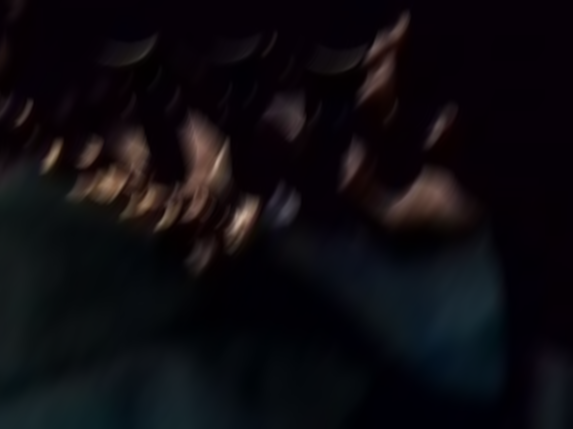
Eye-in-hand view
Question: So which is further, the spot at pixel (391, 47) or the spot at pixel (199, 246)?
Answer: the spot at pixel (199, 246)

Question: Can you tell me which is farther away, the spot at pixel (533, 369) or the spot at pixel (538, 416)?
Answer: the spot at pixel (538, 416)

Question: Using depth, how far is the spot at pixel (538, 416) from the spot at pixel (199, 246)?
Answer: 13 centimetres

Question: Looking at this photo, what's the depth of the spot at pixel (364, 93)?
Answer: 9 centimetres

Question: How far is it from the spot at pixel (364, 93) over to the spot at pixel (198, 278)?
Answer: 8 centimetres

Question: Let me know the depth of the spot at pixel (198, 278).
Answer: 15 centimetres

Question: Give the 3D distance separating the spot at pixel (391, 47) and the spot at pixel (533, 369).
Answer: 9 centimetres

